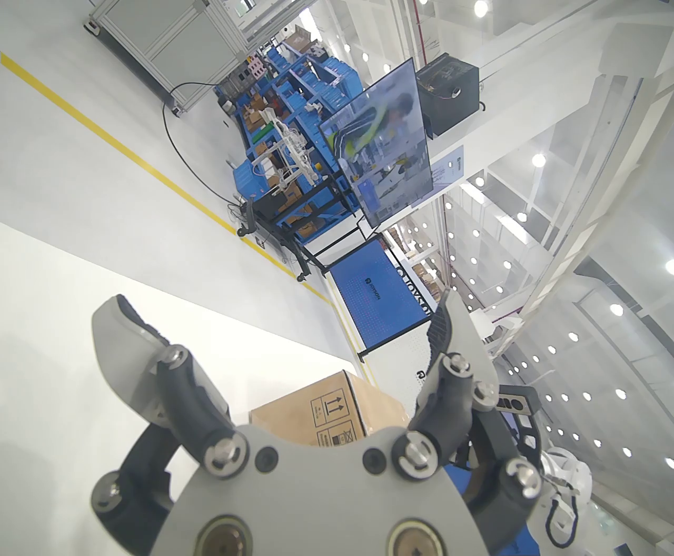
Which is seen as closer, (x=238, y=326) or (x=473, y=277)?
(x=238, y=326)

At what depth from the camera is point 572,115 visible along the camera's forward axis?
133.04 inches

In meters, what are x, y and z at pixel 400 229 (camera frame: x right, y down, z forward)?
(1.836, -1.243, 5.862)

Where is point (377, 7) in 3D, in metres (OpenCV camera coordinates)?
(0.955, -4.735, 3.990)

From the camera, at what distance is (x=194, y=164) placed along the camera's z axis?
2183 mm

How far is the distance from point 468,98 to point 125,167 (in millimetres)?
3660

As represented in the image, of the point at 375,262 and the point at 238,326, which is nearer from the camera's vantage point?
the point at 238,326

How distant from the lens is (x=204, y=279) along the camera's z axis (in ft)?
4.807

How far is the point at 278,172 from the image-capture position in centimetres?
270.4

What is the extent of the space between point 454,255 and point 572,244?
2.318 m

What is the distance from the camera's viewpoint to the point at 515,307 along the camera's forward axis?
558.4 centimetres

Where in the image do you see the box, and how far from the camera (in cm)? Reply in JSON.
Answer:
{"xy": [327, 409], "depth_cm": 31.1}

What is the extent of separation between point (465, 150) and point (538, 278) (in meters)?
3.415

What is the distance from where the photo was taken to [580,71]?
266.4 centimetres

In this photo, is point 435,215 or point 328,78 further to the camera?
point 435,215

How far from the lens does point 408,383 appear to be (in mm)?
2964

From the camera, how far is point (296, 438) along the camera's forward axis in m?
0.308

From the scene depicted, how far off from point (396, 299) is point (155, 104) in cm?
337.3
